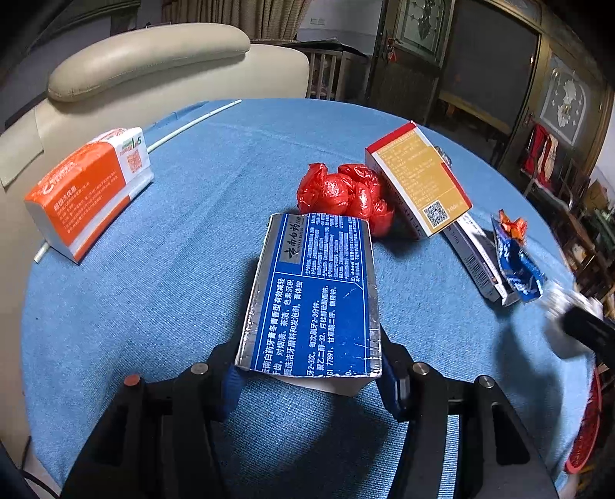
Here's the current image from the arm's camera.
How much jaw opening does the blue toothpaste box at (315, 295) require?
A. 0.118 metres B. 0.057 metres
B. 0.057 metres

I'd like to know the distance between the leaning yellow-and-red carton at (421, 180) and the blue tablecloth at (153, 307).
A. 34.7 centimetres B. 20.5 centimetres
B. 20.5 centimetres

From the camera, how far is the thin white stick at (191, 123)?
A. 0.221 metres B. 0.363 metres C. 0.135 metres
B. 0.363 metres

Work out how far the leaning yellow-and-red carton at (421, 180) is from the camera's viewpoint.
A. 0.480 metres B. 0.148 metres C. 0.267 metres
B. 0.148 metres

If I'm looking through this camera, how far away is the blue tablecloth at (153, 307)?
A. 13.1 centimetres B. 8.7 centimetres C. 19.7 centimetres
A. 13.1 centimetres

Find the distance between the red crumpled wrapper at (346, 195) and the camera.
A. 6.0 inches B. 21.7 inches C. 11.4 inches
A. 6.0 inches

